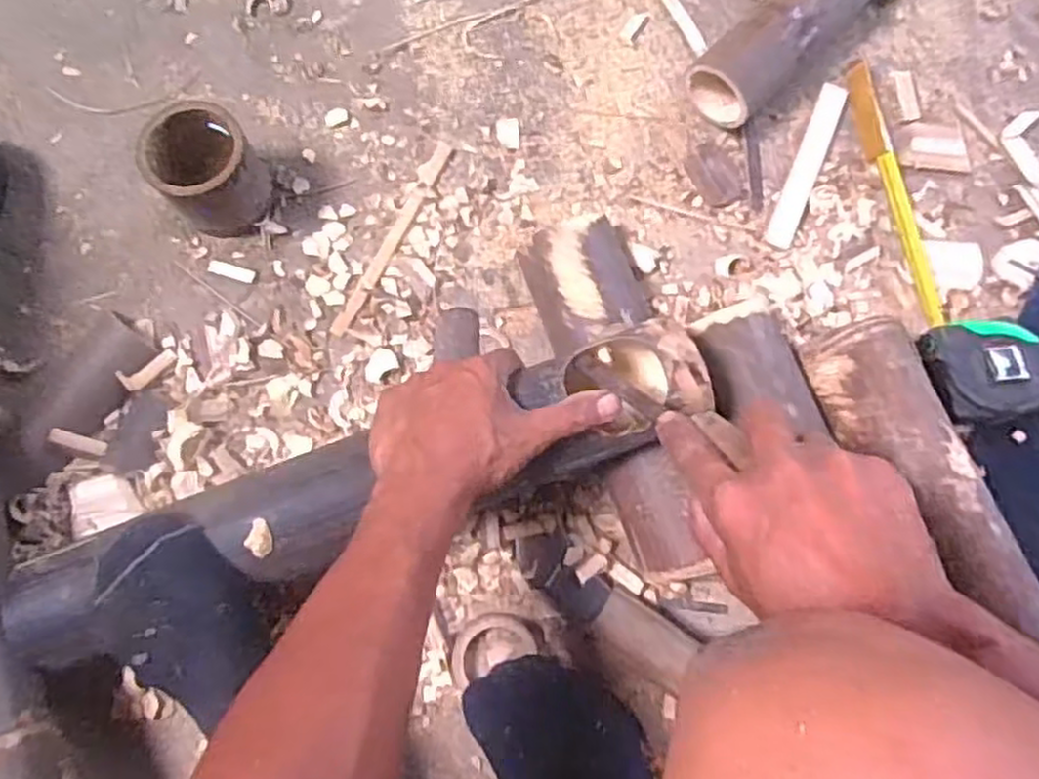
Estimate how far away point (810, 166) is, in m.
0.646
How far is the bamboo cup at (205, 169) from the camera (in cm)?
60.9
